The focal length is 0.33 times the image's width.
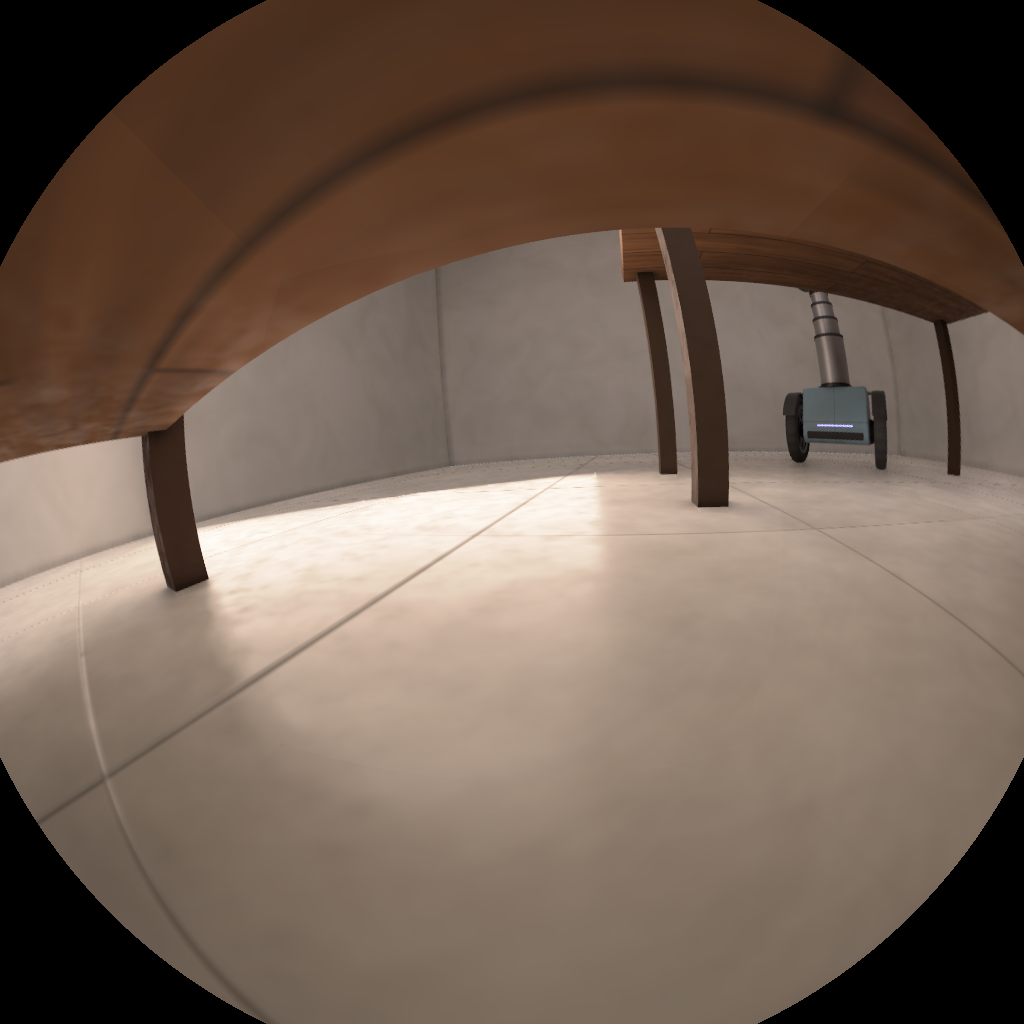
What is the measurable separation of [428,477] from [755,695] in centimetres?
197.2

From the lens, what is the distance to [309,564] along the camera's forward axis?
41.1cm

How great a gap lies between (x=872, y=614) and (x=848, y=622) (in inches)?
1.20

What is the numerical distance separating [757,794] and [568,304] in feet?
10.956

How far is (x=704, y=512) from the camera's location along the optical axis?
19.95 inches

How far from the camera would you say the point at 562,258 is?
8.562 ft

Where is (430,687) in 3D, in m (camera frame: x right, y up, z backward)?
(-0.045, -0.097, -0.169)

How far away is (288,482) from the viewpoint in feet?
5.253

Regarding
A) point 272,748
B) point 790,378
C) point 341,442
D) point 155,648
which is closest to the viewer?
point 272,748

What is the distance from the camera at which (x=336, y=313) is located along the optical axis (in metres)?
1.826

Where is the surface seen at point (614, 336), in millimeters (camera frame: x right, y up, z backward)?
(904, 1549, -2657)

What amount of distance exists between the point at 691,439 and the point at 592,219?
55.3 cm

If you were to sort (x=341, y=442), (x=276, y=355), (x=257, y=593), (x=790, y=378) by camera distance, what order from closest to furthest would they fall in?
1. (x=257, y=593)
2. (x=276, y=355)
3. (x=341, y=442)
4. (x=790, y=378)

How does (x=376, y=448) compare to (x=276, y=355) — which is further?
(x=376, y=448)

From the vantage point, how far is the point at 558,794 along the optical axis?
9.6 cm

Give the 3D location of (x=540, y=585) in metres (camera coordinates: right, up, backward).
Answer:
(0.026, -0.066, -0.301)

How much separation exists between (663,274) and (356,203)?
1316 millimetres

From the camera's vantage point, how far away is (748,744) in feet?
0.315

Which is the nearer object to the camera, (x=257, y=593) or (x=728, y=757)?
(x=728, y=757)

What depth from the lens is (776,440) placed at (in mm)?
2372

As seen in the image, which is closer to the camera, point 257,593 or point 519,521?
point 257,593

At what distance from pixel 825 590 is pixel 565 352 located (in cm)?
303.4

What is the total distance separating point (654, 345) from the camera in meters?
1.015
